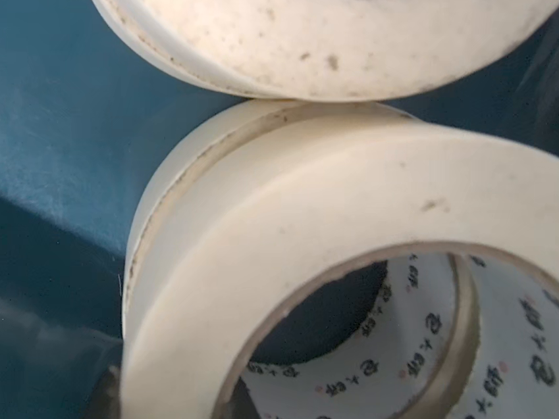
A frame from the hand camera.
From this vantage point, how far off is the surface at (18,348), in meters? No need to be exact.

It's roughly 0.14 m from the lens.

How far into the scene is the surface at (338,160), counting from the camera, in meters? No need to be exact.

Estimated at 0.08 m.

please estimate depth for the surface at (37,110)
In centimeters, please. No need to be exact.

I'd estimate 13 cm.

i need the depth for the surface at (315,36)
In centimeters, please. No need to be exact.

It's 8 cm away.

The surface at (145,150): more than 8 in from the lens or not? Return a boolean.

False

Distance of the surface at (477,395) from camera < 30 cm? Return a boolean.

True

